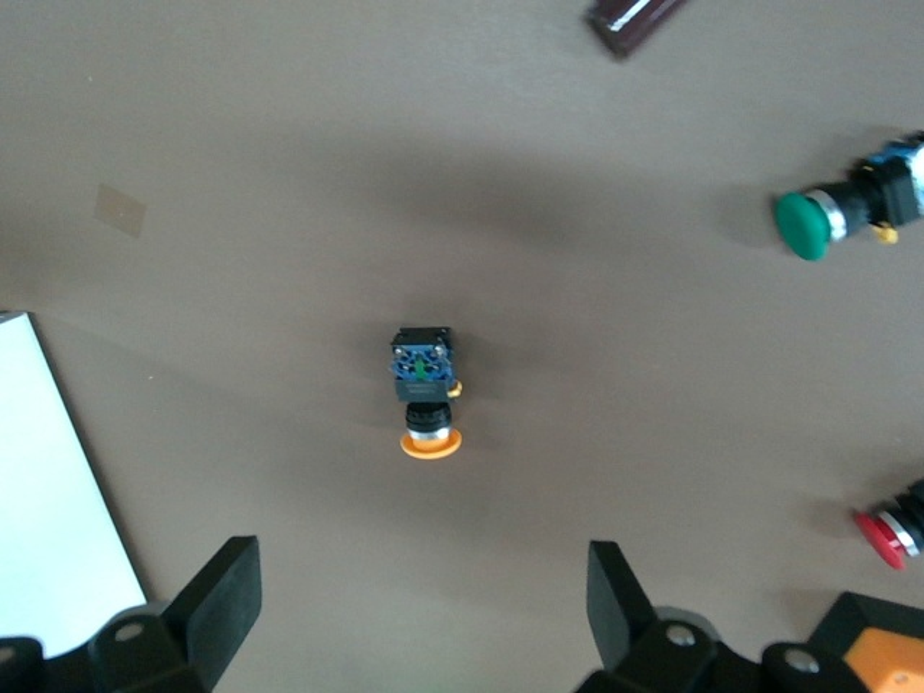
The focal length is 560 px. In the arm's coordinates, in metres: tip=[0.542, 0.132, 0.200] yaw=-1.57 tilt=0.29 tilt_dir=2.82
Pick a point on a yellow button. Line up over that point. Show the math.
Yellow button: at (422, 391)
Spot straight below the gripper: (475, 321)
Error right in the image ≈ -0.030 m
Error up in the image ≈ -0.036 m
Image right, in the arm's axes = (cos(yaw), sin(yaw)) = (cos(-1.57), sin(-1.57)) = (0.001, -1.000)
Image up, in the arm's axes = (-sin(yaw), cos(yaw)) = (1.000, 0.001)
Move = error right × image right + error up × image up = -0.030 × (0.001, -1.000) + (-0.036) × (1.000, 0.001) = (-0.036, 0.030) m
Goal = tip + move = (0.542, 0.132) + (-0.036, 0.030) = (0.506, 0.162) m
Distance to move = √((-0.036)² + 0.030²) = 0.047 m
Lined up to begin with (within 0.02 m)? 0.047 ≥ 0.02, so no
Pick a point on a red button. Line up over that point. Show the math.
Red button: at (884, 527)
Spot straight below the gripper: (475, 321)
Error right in the image ≈ 0.268 m
Error up in the image ≈ -0.131 m
Image right, in the arm's axes = (cos(yaw), sin(yaw)) = (cos(-1.57), sin(-1.57)) = (0.001, -1.000)
Image up, in the arm's axes = (-sin(yaw), cos(yaw)) = (1.000, 0.001)
Move = error right × image right + error up × image up = 0.268 × (0.001, -1.000) + (-0.131) × (1.000, 0.001) = (-0.131, -0.268) m
Goal = tip + move = (0.542, 0.132) + (-0.131, -0.268) = (0.411, -0.136) m
Distance to move = √((-0.131)² + (-0.268)²) = 0.298 m
Lined up to begin with (within 0.02 m)? 0.298 ≥ 0.02, so no
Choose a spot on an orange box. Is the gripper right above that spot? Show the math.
Orange box: at (881, 651)
Spot straight below the gripper: (475, 321)
Error right in the image ≈ 0.272 m
Error up in the image ≈ -0.210 m
Image right, in the arm's axes = (cos(yaw), sin(yaw)) = (cos(-1.57), sin(-1.57)) = (0.001, -1.000)
Image up, in the arm's axes = (-sin(yaw), cos(yaw)) = (1.000, 0.001)
Move = error right × image right + error up × image up = 0.272 × (0.001, -1.000) + (-0.210) × (1.000, 0.001) = (-0.210, -0.272) m
Goal = tip + move = (0.542, 0.132) + (-0.210, -0.272) = (0.332, -0.140) m
Distance to move = √((-0.210)² + (-0.272)²) = 0.344 m
Lined up (within 0.02 m)? 0.344 ≥ 0.02, so no
